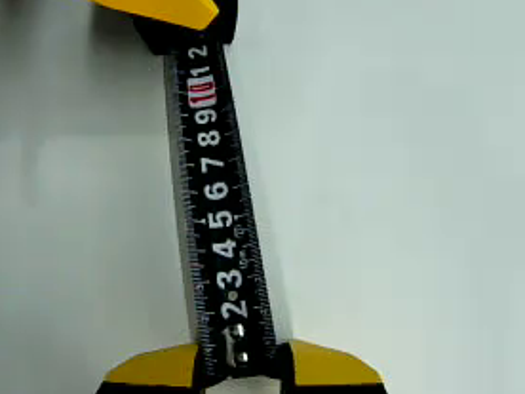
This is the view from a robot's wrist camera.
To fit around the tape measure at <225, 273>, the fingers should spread 2.2 cm.
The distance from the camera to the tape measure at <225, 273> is 11.3 cm.
